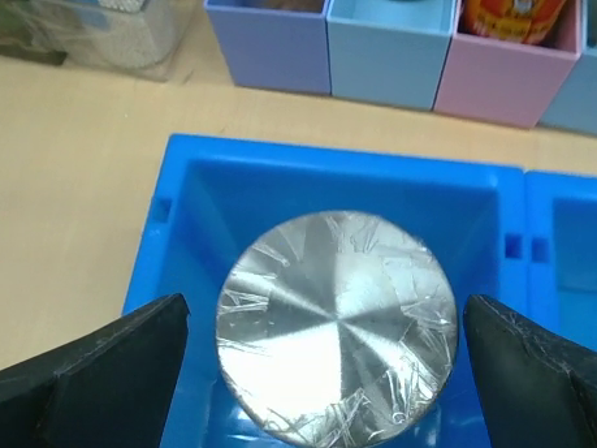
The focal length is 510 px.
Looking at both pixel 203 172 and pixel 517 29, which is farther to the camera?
pixel 517 29

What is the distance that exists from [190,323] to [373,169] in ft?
0.344

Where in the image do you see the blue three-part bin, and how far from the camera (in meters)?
[193,179], 0.221 meters

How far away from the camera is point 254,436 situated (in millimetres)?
269

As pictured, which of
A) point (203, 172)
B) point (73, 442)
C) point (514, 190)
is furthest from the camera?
point (203, 172)

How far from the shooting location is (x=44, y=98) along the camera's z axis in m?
0.376

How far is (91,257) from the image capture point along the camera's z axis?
32.2 cm

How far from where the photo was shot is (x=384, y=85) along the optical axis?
335 millimetres

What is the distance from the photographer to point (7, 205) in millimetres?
341

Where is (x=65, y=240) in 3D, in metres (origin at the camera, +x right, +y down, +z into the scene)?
(-0.144, 0.011, 0.328)

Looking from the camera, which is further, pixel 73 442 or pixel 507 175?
pixel 507 175

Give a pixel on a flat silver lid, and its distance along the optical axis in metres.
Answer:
[338,330], 0.129 metres

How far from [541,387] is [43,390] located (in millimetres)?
87

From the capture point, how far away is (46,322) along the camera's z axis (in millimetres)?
306

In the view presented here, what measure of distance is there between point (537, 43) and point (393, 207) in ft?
0.575

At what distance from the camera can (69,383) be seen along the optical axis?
91mm

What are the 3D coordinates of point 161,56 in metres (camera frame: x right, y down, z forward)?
(-0.092, -0.114, 0.361)

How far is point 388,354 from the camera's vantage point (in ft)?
0.410

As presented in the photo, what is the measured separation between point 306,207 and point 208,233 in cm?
4.8
